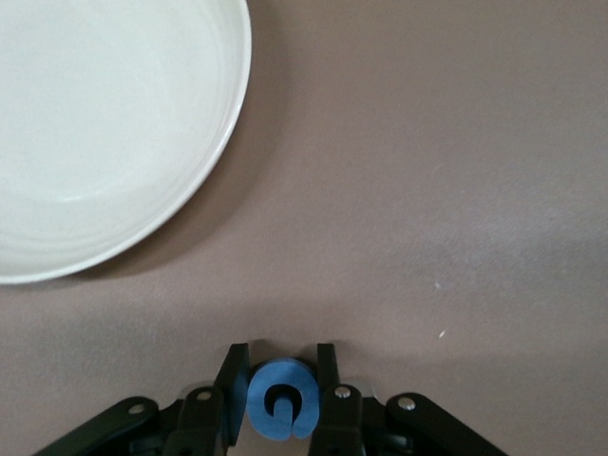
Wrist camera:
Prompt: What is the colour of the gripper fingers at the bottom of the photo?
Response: Black

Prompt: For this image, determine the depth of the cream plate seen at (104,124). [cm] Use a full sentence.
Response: The depth of the cream plate seen at (104,124) is 18.0cm.

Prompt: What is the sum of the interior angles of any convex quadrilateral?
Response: The interior angles of any convex quadrilateral sum to 360 degrees.

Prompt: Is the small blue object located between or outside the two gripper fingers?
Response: Between

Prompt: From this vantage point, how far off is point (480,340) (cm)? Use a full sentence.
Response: From where the picture was taken, point (480,340) is about 15.8cm away.

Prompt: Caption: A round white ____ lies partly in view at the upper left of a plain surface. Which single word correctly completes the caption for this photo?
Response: Plate

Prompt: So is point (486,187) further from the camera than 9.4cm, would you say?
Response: yes

